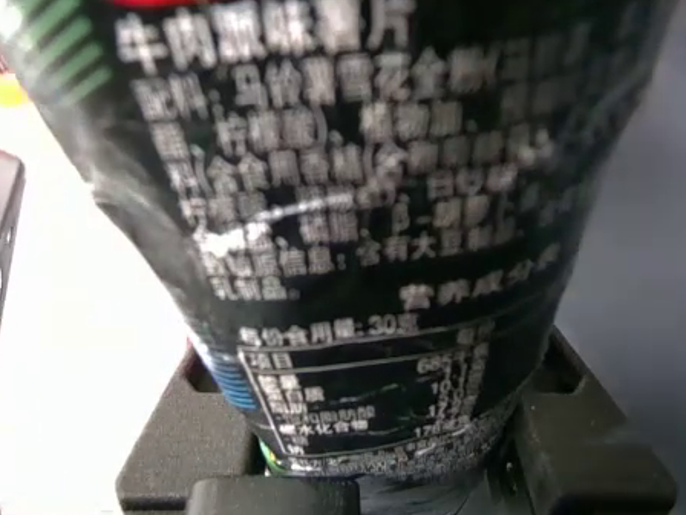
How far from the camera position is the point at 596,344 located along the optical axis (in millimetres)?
189

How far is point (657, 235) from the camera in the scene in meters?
0.214

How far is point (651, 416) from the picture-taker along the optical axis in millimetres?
169

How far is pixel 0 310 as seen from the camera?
15.58 inches

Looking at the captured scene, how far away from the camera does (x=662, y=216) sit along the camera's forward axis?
0.219 meters

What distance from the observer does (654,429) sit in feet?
0.545

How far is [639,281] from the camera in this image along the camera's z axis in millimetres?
202

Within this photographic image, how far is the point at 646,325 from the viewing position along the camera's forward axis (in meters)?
0.190
